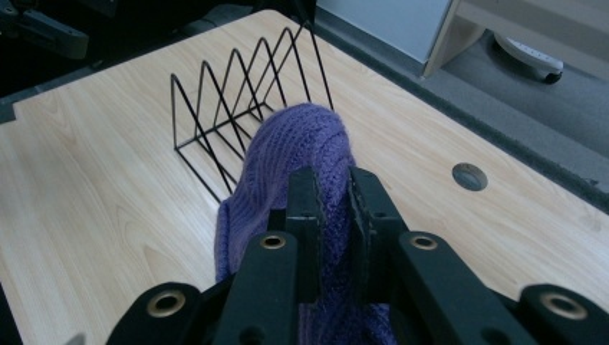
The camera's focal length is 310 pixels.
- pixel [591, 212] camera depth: 41 cm
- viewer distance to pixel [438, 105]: 141 cm
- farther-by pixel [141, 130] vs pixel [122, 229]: 10 cm
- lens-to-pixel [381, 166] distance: 44 cm
